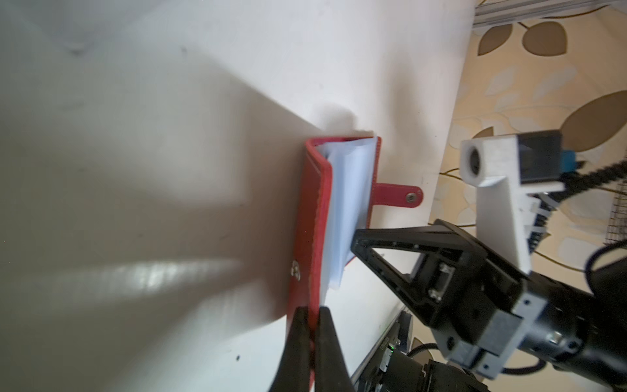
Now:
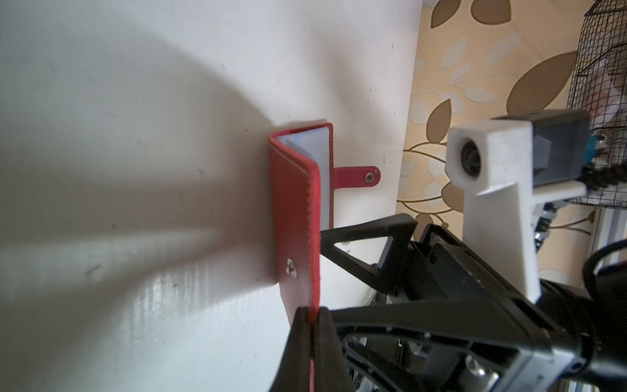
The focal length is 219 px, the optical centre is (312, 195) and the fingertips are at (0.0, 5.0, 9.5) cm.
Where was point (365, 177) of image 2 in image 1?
[407, 196]
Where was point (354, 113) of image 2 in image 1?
[402, 133]
